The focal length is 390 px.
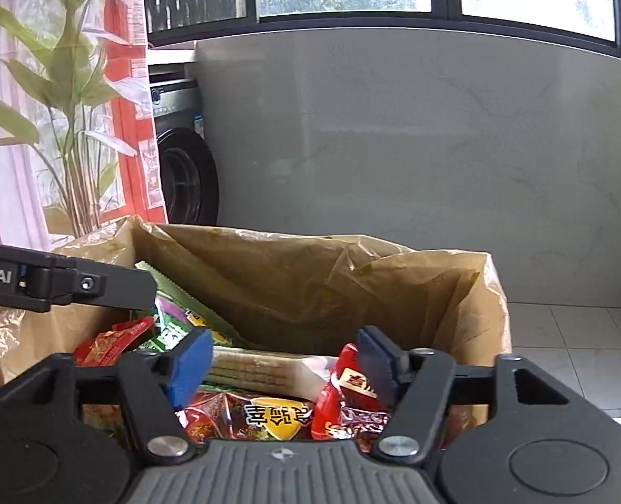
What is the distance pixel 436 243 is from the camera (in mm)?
1409

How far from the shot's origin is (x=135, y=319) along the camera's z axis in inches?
10.36

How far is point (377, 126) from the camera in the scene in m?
1.272

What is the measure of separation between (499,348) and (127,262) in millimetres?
291

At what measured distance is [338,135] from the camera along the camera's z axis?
4.330 ft

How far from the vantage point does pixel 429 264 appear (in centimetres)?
24.7

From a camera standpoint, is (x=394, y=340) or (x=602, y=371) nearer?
(x=394, y=340)

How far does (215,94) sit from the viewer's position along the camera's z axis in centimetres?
135.9

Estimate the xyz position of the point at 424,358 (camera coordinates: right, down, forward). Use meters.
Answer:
(0.030, 0.028, 0.097)

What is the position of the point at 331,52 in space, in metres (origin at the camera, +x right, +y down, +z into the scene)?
(0.077, -0.665, 1.200)

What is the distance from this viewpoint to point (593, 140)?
107.8cm

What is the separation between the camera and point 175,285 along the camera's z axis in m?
0.313

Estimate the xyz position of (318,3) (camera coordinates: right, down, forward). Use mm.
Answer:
(44, -919, 1255)

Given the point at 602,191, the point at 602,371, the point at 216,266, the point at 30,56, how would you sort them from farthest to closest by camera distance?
the point at 602,191 > the point at 602,371 > the point at 30,56 > the point at 216,266

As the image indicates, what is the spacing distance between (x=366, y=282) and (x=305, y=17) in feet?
4.382

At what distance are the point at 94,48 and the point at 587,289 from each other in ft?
5.833

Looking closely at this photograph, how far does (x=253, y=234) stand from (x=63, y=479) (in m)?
0.265

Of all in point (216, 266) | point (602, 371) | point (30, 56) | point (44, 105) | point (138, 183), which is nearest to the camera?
point (216, 266)

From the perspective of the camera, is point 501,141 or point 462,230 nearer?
point 501,141

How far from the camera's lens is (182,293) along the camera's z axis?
12.09 inches

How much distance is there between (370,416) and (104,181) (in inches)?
25.64

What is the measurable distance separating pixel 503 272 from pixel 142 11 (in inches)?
56.57

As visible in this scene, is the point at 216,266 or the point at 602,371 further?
the point at 602,371
